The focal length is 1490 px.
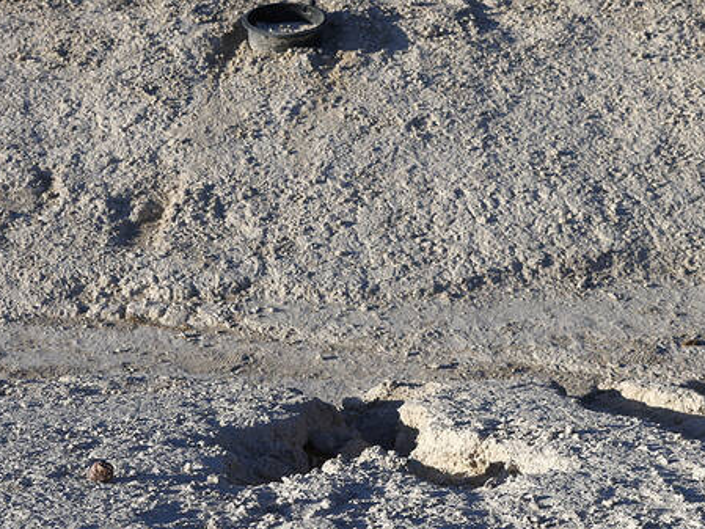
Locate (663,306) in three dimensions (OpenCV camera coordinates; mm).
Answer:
(1561, 215, 7451)

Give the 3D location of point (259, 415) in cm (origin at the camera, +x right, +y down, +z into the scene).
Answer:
(-36, 58, 595)

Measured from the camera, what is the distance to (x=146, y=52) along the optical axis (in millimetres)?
9022

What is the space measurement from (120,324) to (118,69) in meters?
2.09

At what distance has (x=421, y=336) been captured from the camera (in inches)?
287

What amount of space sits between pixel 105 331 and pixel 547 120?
2.82m

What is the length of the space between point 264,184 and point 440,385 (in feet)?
7.40

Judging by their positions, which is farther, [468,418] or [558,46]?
[558,46]

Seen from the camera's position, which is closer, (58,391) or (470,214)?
(58,391)

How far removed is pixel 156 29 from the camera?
918 centimetres

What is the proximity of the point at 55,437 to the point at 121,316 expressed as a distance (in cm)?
190

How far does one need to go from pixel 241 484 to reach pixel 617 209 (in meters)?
3.38

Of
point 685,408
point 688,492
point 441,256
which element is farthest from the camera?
point 441,256

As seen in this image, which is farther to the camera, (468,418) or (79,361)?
(79,361)

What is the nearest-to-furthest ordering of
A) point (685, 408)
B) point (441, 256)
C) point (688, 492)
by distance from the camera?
point (688, 492) → point (685, 408) → point (441, 256)

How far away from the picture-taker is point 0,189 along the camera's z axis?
830 cm

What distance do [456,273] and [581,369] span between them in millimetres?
996

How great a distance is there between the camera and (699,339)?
283 inches

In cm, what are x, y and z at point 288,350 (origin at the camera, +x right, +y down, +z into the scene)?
(-30, 40, 719)

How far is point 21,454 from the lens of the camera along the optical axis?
214 inches

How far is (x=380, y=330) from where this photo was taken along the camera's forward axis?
24.1 feet

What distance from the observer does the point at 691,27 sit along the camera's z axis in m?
9.13

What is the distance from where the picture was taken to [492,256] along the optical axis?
7.78 m
